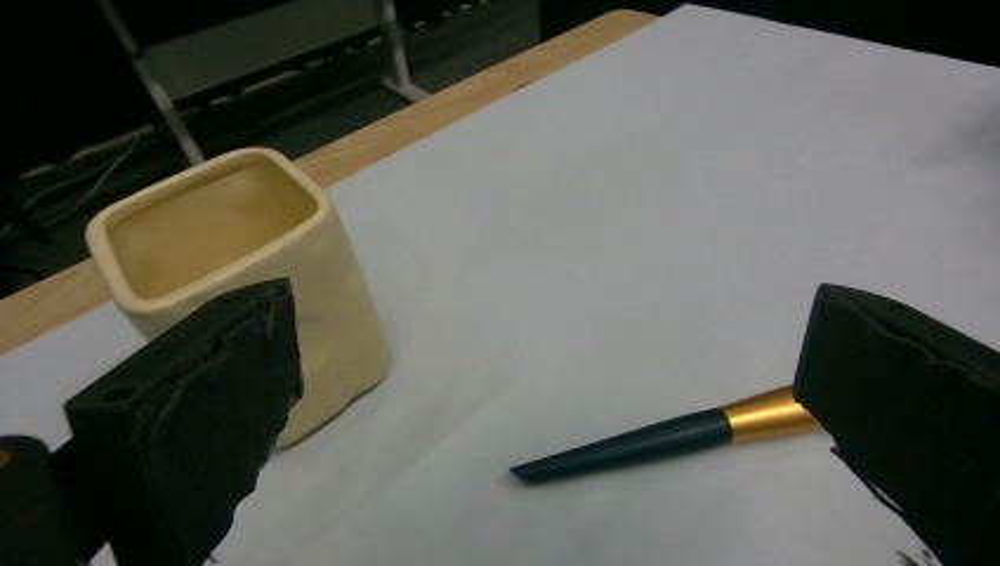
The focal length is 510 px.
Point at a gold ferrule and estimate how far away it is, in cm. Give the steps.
Pixel: (770, 416)
Endpoints: (764, 394), (774, 435)
Apparent size = sqrt((774 - 764)**2 + (435 - 394)**2) = 42 px
Actual size ~ 1.8 cm
Depth = focal length * actual size / apparent size = 510 * 1.8 / 42 = 21.9 cm
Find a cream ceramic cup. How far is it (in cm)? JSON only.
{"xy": [229, 227], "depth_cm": 24.9}
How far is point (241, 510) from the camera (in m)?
0.23
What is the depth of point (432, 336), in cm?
29.5
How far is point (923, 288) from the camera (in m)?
0.29
